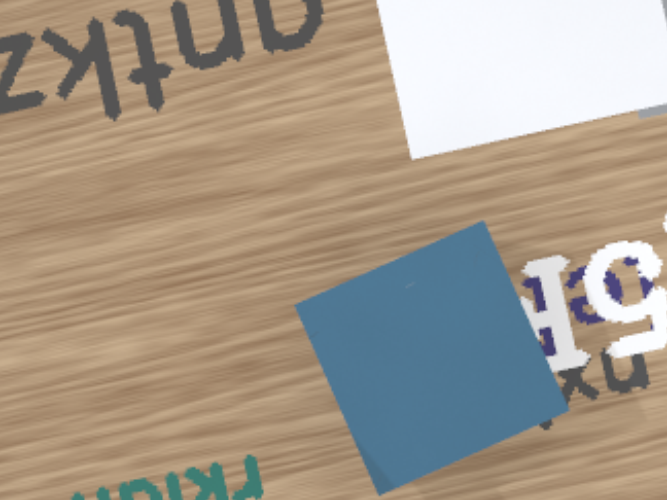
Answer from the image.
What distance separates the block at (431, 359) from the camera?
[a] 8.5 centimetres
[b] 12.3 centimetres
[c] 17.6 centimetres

c

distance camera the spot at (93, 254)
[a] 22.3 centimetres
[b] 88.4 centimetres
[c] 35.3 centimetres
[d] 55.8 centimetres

a

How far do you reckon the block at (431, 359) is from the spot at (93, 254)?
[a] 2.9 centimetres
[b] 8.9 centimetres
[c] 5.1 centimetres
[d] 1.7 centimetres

b

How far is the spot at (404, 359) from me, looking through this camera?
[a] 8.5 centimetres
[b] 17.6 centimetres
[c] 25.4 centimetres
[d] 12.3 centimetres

b

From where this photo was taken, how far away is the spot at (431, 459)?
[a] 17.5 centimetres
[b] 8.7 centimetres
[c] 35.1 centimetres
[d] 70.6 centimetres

a

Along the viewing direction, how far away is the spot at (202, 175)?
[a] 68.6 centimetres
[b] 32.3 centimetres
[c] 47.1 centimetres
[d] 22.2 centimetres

d

